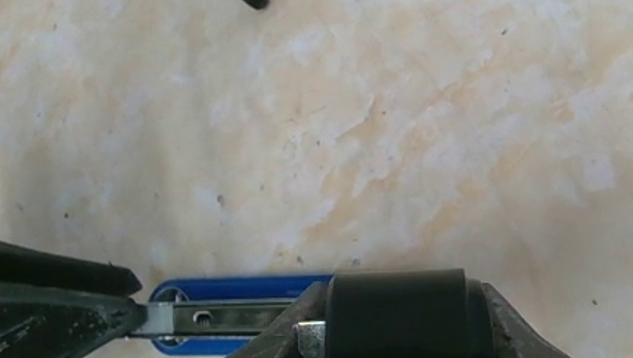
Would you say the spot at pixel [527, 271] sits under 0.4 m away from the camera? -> Yep.
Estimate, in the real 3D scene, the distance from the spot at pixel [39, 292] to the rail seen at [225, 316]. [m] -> 0.073 m.
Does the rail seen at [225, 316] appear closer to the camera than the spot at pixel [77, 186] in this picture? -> Yep.
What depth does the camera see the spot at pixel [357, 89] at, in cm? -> 28.6 cm.
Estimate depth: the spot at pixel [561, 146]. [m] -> 0.229 m.
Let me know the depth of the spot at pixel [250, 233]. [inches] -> 12.1 in.
